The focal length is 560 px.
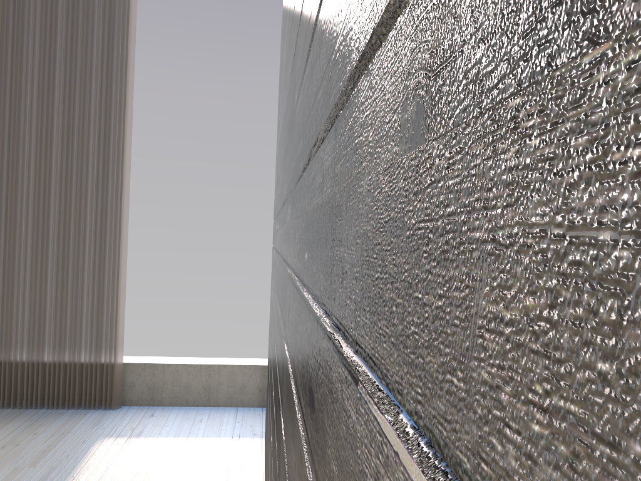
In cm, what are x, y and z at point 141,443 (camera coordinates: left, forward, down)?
(89, 276, 101)

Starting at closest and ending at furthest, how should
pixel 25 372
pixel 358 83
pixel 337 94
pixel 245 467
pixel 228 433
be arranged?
pixel 358 83, pixel 337 94, pixel 245 467, pixel 228 433, pixel 25 372

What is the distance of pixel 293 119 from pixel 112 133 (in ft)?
8.74

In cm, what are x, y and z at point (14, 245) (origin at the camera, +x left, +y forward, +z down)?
(177, 320, 3)

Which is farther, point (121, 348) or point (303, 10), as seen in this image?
point (121, 348)

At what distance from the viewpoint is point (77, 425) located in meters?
2.98

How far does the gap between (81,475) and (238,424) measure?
91 cm

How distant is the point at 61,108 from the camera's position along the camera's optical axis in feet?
10.6

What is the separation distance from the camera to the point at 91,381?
3260 mm

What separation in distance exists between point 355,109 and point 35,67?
3520mm

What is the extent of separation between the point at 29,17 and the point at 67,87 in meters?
0.45

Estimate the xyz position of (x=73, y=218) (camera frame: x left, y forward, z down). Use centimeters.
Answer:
(144, 323, -13)

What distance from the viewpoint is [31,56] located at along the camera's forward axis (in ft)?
10.5

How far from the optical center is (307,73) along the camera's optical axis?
2.03 ft

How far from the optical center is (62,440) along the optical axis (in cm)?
276

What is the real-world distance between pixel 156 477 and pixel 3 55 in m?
2.49

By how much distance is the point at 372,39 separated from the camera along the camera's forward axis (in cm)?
23

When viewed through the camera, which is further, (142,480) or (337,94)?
(142,480)

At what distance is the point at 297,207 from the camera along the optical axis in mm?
724

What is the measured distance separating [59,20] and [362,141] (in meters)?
3.59

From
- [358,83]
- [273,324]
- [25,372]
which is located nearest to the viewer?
[358,83]

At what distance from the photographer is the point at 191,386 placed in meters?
3.38
